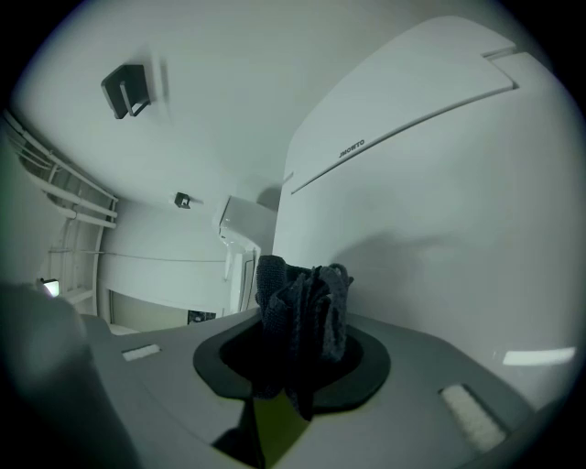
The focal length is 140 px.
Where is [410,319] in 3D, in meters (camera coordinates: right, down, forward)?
(0.069, 0.047, 0.060)

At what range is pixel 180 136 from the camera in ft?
1.327

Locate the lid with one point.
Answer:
[417, 87]

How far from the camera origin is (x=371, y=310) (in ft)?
0.277

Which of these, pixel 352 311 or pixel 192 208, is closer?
pixel 352 311

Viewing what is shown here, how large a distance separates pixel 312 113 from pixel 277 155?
1.086 feet

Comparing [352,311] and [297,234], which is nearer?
[352,311]

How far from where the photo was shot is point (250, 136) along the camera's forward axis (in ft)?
1.414

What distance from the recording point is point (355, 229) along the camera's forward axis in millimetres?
110

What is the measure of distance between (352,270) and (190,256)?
2.534m

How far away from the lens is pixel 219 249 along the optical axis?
217.0 cm

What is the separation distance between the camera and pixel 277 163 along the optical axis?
1.889 ft

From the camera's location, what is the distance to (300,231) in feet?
0.615

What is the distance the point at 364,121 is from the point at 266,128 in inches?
16.11

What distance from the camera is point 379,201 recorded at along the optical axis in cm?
9.3

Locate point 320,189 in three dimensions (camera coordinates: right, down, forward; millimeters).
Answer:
(33, -61, 162)

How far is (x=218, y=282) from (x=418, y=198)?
2.582 m

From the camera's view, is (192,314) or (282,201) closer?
(282,201)
